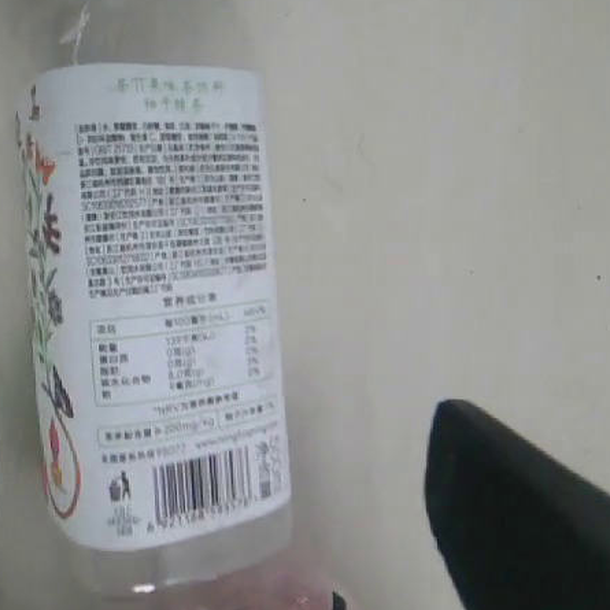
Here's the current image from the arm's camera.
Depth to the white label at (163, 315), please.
15.3 cm
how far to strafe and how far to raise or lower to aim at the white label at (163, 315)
0.9 cm left, then 0.6 cm up
